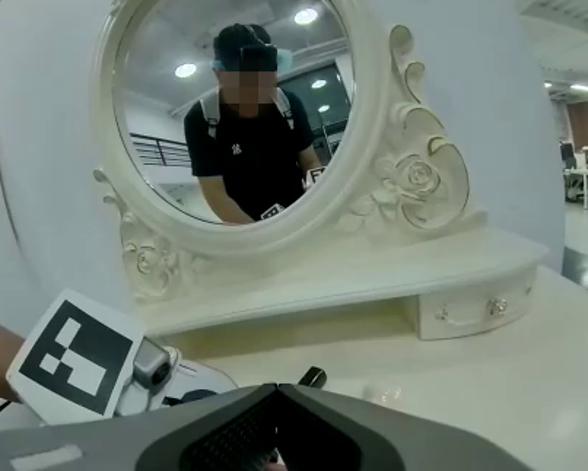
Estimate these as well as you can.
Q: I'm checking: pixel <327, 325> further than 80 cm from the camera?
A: no
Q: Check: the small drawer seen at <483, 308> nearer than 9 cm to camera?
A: no
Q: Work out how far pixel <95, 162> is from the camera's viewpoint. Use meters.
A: 0.370 m.
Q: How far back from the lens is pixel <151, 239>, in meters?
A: Roughly 0.392 m from the viewpoint.
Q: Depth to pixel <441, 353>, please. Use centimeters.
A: Maybe 20.7 cm.
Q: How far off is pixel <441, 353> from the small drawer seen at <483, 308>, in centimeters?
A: Close to 7.2 cm.
